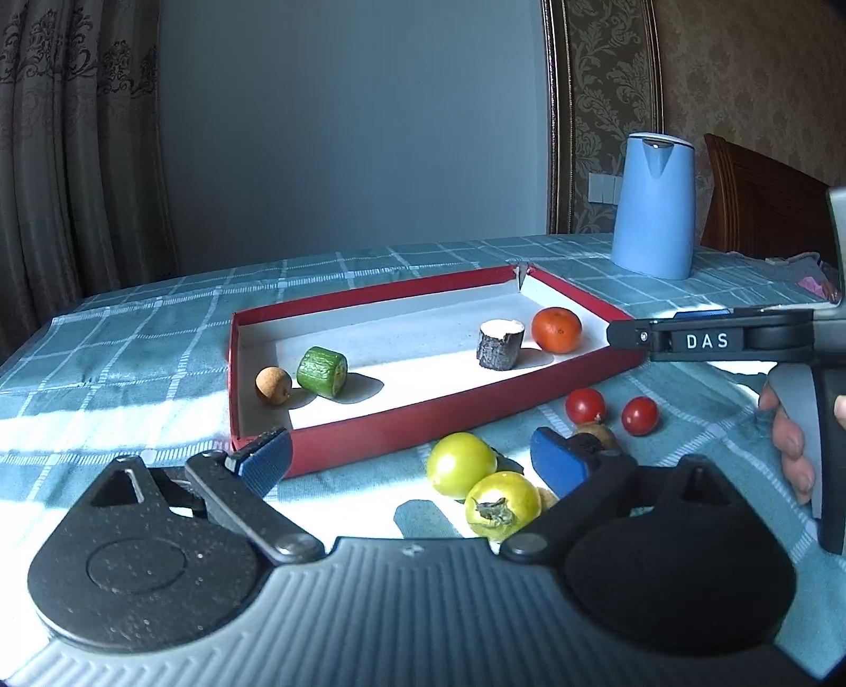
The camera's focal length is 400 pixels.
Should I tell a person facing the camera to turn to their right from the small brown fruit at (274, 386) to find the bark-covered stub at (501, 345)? No
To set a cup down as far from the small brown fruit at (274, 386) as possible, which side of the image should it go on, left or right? Right
